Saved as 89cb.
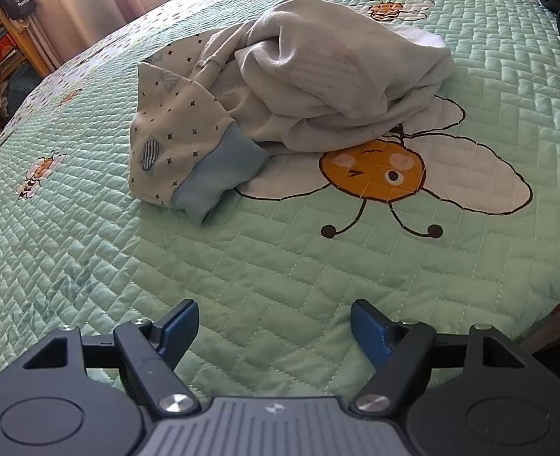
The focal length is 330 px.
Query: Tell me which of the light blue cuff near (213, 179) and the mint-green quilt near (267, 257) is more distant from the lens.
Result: the light blue cuff
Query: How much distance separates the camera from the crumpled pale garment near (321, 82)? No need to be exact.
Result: 18 centimeters
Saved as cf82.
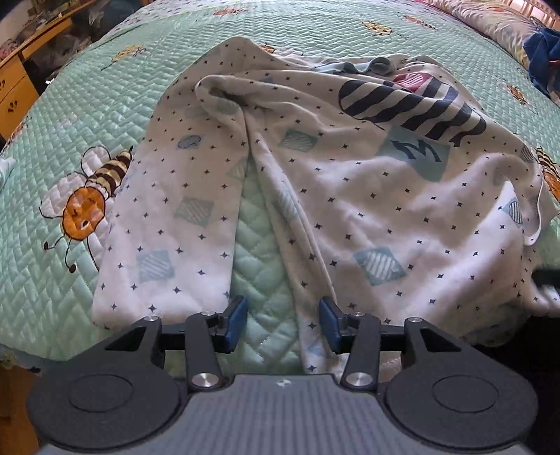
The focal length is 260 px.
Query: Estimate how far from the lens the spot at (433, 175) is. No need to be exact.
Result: 18 centimeters
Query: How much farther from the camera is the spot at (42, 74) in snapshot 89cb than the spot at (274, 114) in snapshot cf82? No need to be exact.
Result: 145 centimeters
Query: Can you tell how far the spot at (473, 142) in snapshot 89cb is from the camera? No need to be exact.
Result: 19 centimeters
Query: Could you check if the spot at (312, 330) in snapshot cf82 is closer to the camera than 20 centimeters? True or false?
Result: true
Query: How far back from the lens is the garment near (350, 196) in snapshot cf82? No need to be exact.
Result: 17 centimeters
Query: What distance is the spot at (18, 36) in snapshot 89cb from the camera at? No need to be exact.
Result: 142 centimeters
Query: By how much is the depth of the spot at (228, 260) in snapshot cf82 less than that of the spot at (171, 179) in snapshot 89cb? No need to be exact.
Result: 5 centimeters
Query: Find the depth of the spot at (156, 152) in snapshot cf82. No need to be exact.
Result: 22 centimeters
